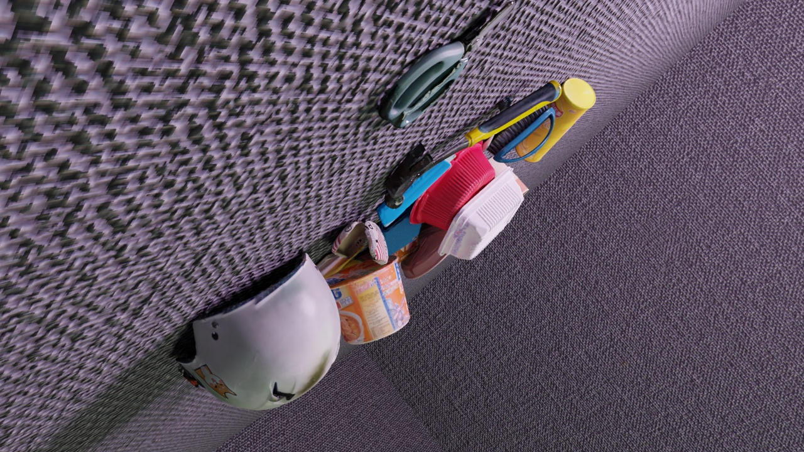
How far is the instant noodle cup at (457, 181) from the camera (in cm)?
100.7
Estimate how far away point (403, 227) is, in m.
1.065
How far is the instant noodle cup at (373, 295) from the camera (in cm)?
99.6
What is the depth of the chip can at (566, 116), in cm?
120.3
